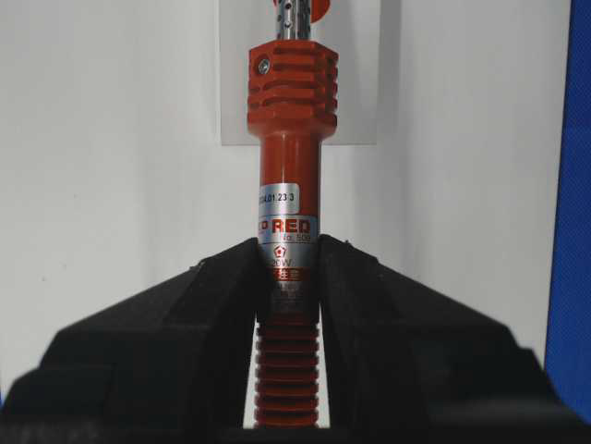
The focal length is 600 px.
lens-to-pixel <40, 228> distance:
21.5 centimetres
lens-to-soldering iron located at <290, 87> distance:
15.3 centimetres
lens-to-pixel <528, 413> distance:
6.9 centimetres
